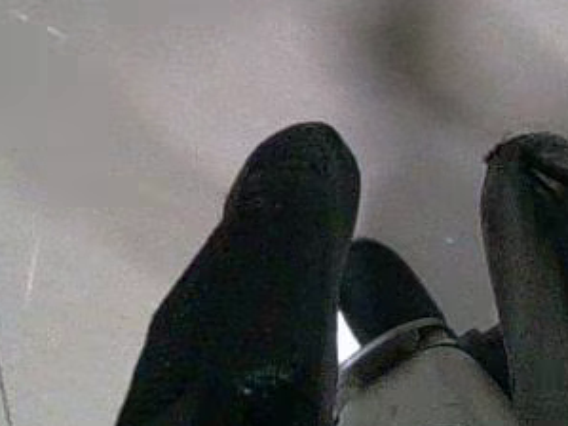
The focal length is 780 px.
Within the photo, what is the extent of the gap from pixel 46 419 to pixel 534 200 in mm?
637

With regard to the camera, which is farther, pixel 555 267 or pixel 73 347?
pixel 73 347

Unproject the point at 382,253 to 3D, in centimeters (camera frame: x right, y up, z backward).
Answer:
(8.0, -3.4, -62.5)

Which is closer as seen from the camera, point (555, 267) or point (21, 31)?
point (555, 267)

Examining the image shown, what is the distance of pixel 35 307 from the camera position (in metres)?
0.652

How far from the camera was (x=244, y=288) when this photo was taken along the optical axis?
6.9 centimetres

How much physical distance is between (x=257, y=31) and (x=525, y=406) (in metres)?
0.575

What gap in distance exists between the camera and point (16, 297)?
653 mm

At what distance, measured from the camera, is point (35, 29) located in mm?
650

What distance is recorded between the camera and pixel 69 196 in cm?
64.7

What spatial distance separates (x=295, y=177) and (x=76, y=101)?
0.597m

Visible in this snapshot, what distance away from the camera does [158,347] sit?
0.069m

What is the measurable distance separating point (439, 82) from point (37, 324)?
0.377m

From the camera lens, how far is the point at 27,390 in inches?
25.79

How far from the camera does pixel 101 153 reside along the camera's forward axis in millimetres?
644

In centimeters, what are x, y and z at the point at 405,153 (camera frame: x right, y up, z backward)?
(9.8, 4.6, -61.6)

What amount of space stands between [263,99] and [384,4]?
0.126m

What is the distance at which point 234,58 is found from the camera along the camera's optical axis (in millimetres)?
630

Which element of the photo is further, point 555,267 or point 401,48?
point 401,48

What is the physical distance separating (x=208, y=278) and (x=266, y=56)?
571 millimetres

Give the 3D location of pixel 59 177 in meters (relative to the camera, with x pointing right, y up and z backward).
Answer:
(-0.182, 0.028, -0.647)
